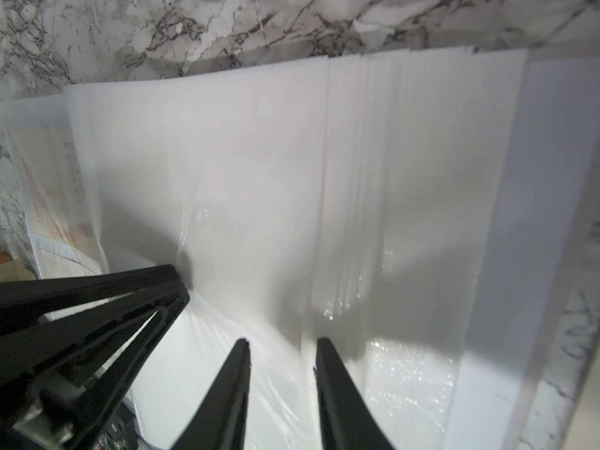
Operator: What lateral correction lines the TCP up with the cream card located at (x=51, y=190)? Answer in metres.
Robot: Left 0.212 m
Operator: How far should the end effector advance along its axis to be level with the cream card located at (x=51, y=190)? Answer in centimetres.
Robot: 15.4 cm
